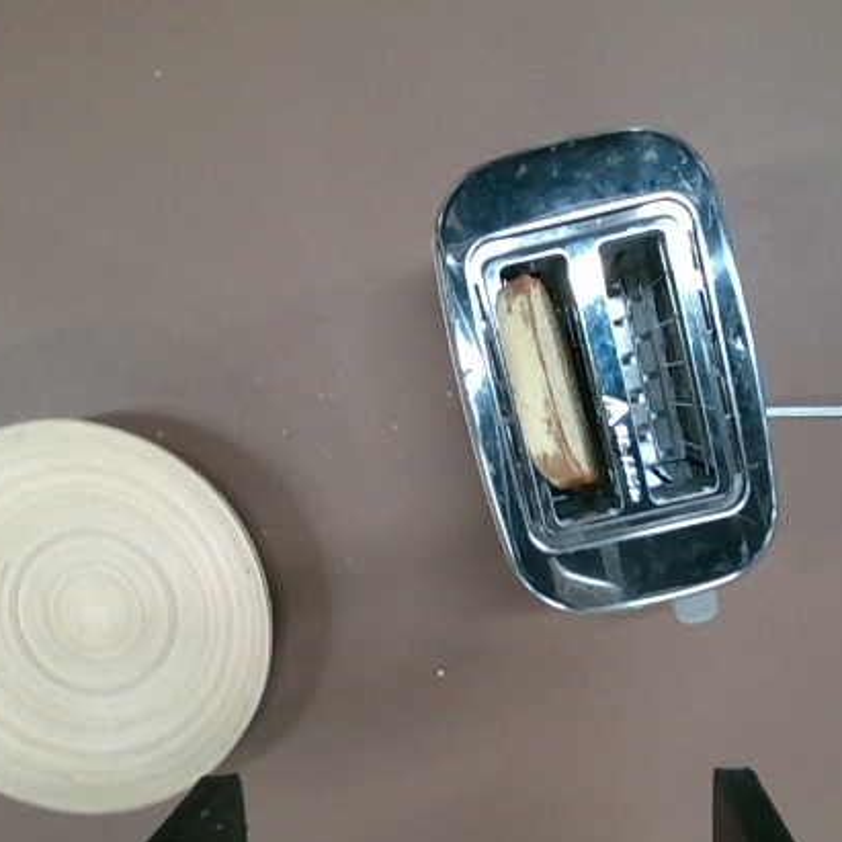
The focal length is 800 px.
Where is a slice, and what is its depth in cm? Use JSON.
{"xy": [550, 404], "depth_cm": 38.4}
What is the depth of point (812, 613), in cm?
60.9
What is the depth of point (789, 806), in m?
0.631
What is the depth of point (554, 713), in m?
0.627
